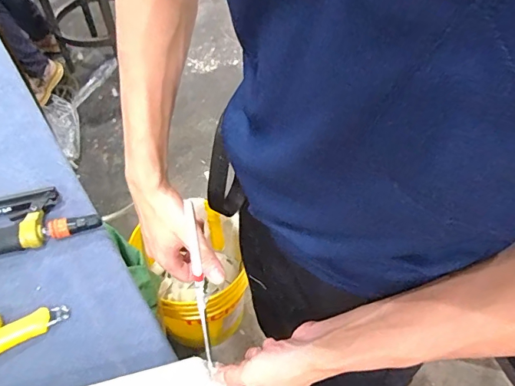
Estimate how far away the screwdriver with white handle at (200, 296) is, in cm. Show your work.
Endpoints: (189, 198), (208, 371)
Actual size: about 20.3 cm
Size in pixels = sqrt((208 - 189)^2 + (371 - 198)^2) = 174 px
Focal length: about 430 px
Distance from the camera = focal length * actual size / size in pixels = 430 * 20.3 / 174 = 50.2 cm
